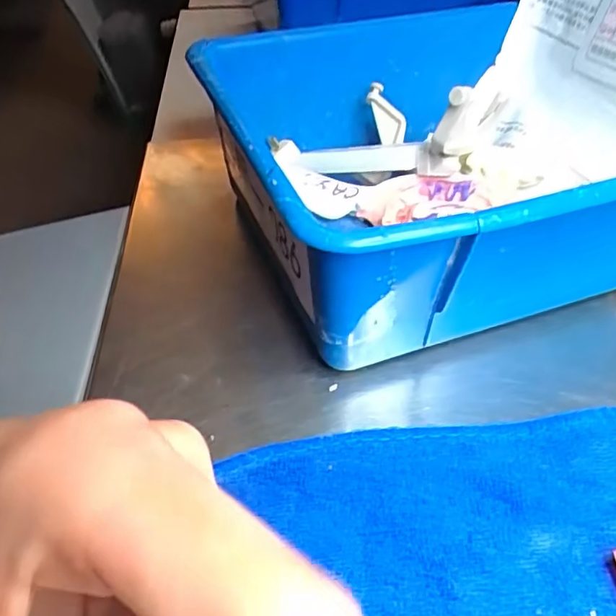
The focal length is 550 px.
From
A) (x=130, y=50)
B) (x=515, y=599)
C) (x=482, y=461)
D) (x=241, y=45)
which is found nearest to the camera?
(x=515, y=599)

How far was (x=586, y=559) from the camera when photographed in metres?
0.145

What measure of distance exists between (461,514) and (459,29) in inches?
9.34

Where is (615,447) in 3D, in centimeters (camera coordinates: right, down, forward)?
(9.2, 4.2, 16.5)

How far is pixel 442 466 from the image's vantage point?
6.46 inches

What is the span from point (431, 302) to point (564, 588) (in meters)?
0.084

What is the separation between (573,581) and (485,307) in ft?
0.274

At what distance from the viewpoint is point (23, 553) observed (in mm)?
81

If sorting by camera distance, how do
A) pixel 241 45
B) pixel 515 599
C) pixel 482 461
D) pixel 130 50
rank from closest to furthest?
pixel 515 599, pixel 482 461, pixel 241 45, pixel 130 50

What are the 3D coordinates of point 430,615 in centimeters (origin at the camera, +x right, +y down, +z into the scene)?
(3.1, 7.6, 13.6)

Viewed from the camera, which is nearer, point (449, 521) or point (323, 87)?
point (449, 521)

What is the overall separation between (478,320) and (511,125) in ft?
0.470

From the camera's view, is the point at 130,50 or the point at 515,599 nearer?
the point at 515,599

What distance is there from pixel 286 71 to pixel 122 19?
0.591 m

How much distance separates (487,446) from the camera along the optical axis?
0.550 feet

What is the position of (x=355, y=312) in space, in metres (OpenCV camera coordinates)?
(0.014, 0.001, 0.162)

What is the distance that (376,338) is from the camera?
175 mm

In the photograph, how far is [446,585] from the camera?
5.54 inches

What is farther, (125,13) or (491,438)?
(125,13)

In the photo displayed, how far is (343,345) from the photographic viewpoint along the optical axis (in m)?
0.173

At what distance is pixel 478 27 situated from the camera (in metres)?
0.282

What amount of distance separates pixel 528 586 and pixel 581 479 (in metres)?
0.037

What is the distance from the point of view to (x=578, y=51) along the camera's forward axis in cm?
26.1
